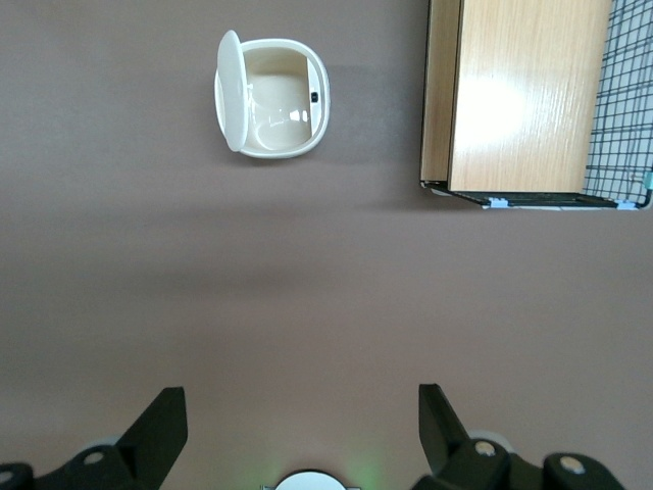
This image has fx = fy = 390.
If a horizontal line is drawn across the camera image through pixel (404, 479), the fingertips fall above it.
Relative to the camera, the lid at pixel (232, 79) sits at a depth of 42.5 cm.
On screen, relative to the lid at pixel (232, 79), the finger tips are lower.
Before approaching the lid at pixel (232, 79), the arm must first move 9.9 cm left and 19.8 cm up.
